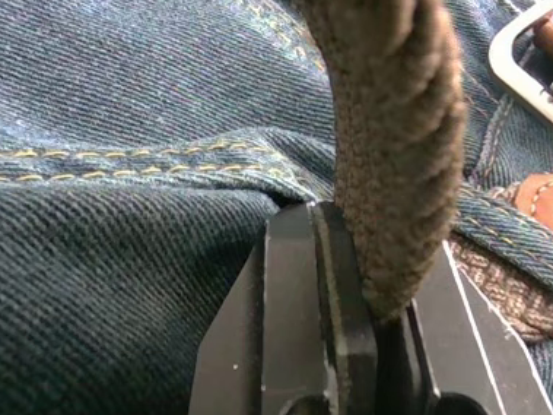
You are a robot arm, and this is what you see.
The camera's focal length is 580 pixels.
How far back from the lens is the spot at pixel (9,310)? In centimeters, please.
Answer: 6.7 cm
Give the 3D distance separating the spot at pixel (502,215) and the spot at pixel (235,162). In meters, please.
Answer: 0.052 m
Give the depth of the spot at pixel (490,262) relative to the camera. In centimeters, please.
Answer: 10.4 cm
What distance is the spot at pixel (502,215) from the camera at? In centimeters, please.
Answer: 10.8 cm
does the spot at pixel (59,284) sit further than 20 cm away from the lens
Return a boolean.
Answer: false
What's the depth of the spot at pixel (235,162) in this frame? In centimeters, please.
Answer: 10.0 cm
